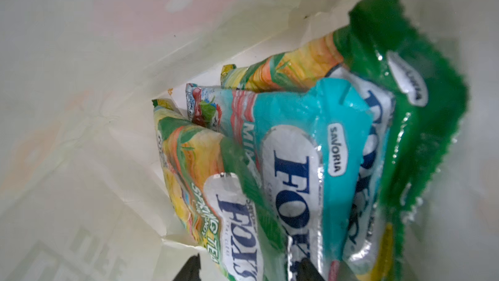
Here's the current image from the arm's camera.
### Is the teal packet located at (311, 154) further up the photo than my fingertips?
Yes.

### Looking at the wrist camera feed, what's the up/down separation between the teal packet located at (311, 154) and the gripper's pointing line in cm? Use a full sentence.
The vertical component of the teal packet located at (311, 154)'s offset from the gripper axis, in the wrist image, is 4.7 cm up.

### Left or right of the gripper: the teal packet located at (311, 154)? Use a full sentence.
To line up with the teal packet located at (311, 154), the gripper must shift right.

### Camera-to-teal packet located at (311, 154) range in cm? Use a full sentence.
The teal packet located at (311, 154) is at a depth of 8.5 cm.

